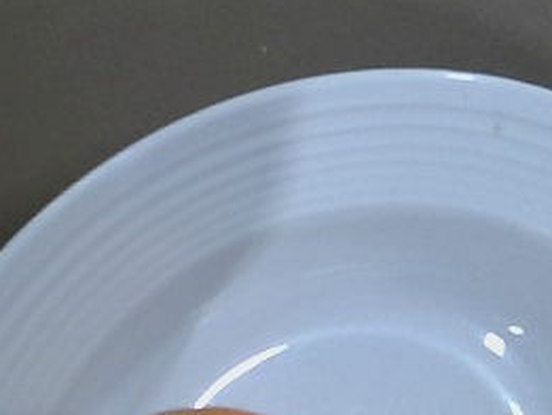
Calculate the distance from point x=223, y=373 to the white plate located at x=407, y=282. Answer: 46 mm.
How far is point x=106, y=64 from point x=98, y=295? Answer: 57 mm.
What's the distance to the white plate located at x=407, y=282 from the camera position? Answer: 230 mm.
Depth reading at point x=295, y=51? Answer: 233 mm.
